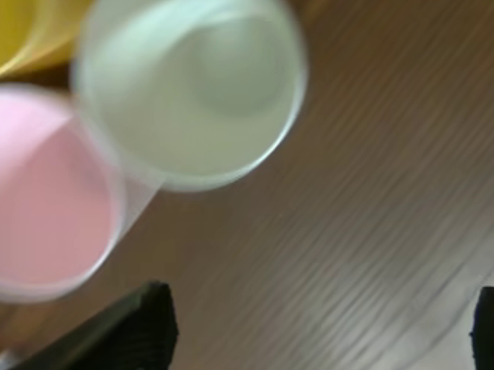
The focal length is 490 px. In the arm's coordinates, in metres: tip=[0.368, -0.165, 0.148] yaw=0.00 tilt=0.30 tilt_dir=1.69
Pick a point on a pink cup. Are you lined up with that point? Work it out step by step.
Pink cup: at (17, 186)
Spot straight below the gripper: (330, 174)
Gap right in the picture ≈ -0.120 m
Gap up in the picture ≈ 0.007 m, ignoring height (the point only appears below the landing spot because of the viewpoint)
Picture right, in the arm's axes = (cos(yaw), sin(yaw)) = (cos(0.00), sin(0.00)) = (1.000, 0.000)
Picture up, in the arm's axes = (-sin(yaw), cos(yaw)) = (0.000, 1.000)
Move = gap right × picture right + gap up × picture up = -0.120 × (1.000, 0.000) + 0.007 × (0.000, 1.000) = (-0.120, 0.007) m
Target = tip + move = (0.368, -0.165) + (-0.120, 0.007) = (0.248, -0.158) m
Distance to move = √((-0.120)² + 0.007²) = 0.120 m
Lined up (within 0.02 m)? 0.120 ≥ 0.02, so no
